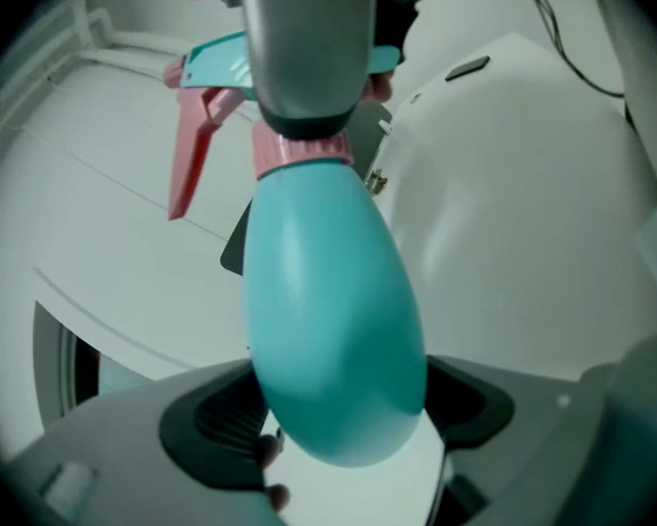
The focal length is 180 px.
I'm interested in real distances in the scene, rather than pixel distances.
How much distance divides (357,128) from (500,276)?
0.596 metres

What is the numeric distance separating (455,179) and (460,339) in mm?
236

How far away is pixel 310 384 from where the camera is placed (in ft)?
0.146

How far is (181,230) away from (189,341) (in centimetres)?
36.9

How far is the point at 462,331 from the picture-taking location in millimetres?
141

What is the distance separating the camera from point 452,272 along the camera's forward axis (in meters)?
0.180

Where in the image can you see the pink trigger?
[195,147]

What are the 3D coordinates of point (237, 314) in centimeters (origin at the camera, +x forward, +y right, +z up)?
(56.3, -31.5, -17.4)

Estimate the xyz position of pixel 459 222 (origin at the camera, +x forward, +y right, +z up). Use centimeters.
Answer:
(19.6, 17.0, 5.5)

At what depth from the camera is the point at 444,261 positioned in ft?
0.641

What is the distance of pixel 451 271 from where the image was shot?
7.15 inches

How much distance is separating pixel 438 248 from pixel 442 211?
0.062 m

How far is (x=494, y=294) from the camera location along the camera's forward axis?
5.07 inches

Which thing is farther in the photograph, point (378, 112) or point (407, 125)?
point (378, 112)

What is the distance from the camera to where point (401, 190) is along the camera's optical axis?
0.341 m

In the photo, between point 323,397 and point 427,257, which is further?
point 427,257

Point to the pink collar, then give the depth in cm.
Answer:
[303, 149], 4.7 cm

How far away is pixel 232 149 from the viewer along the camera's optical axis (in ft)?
1.943
